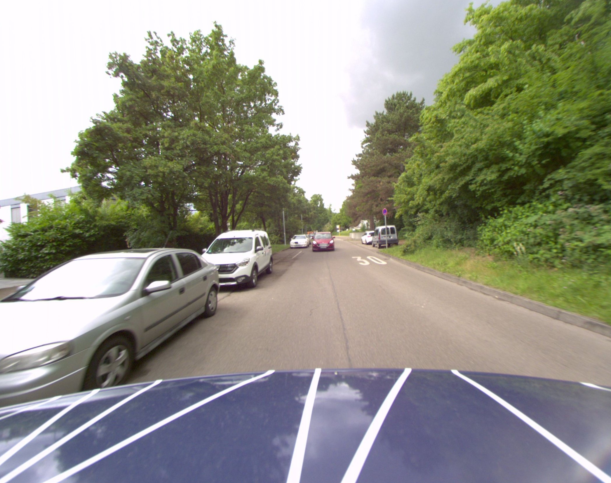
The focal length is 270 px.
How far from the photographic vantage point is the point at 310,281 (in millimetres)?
9352

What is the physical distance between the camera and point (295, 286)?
8623 mm

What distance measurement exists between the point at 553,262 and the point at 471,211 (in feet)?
15.7

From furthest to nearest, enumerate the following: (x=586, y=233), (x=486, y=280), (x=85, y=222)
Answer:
1. (x=85, y=222)
2. (x=486, y=280)
3. (x=586, y=233)

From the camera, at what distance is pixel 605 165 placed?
510 centimetres

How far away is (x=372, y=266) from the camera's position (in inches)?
489

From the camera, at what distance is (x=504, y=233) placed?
23.8 ft

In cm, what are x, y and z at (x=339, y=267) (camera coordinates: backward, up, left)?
(-1252, -123, -164)

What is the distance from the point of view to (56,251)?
11.5m

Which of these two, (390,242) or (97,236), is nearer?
(97,236)

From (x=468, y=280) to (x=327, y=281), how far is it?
4326 millimetres

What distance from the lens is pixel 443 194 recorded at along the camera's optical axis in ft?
35.0

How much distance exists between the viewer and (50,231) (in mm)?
11721

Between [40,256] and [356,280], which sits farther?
[40,256]

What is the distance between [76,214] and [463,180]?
17017mm

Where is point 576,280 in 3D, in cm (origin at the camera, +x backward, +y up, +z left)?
(-492, -76, -529)

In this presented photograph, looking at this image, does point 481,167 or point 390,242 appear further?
point 390,242

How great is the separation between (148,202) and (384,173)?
76.5 ft

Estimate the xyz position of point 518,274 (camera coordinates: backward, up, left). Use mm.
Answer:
(-5985, -775, -5008)

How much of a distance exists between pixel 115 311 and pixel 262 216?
25278 millimetres

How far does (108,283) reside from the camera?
14.2 feet

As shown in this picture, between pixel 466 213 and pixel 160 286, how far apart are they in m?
10.6

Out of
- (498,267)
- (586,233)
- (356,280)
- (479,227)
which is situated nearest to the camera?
(586,233)
